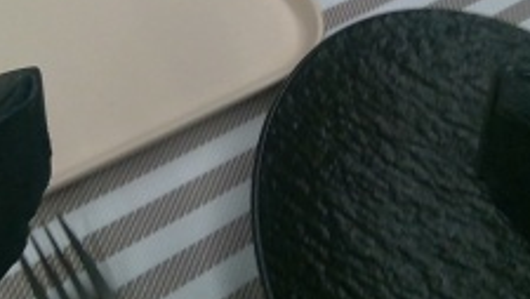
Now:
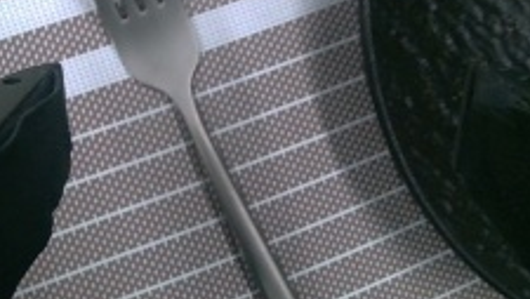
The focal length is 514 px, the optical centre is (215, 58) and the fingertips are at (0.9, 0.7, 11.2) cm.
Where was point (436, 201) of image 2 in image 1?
out of view
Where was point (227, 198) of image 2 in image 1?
out of view
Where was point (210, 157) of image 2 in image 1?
out of view
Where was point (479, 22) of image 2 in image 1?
[362, 272]
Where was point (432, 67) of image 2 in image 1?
out of view
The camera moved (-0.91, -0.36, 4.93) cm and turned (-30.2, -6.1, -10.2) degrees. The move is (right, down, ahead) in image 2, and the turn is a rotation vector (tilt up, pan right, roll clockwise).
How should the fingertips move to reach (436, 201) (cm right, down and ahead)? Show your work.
Same point in image 1: out of view, so can't triangulate
Depth by eye ≈ 14.6 cm
Right of the camera = (x − centre x) × depth / focal length = (436 − 215) × 14.6 / 514 = 6.3 cm
Down from the camera = (y − centre y) × depth / focal length = (201 − 58) × 14.6 / 514 = 4.1 cm
Offset = (right, down, depth) − fingertips = (6.3, 4.1, 14.6) − (0.9, 0.7, 11.2) = (5.4, 3.4, 3.4) cm
Between the fingers? no
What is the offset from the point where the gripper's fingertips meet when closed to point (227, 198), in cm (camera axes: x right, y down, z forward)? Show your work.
Same point in image 1: out of view, so can't triangulate
Depth by eye ≈ 15.8 cm
Right of the camera = (x − centre x) × depth / focal length = (227 − 215) × 15.8 / 514 = 0.4 cm
Down from the camera = (y − centre y) × depth / focal length = (198 − 58) × 15.8 / 514 = 4.3 cm
Offset = (right, down, depth) − fingertips = (0.4, 4.3, 15.8) − (0.9, 0.7, 11.2) = (-0.5, 3.6, 4.6) cm
Between the fingers? no
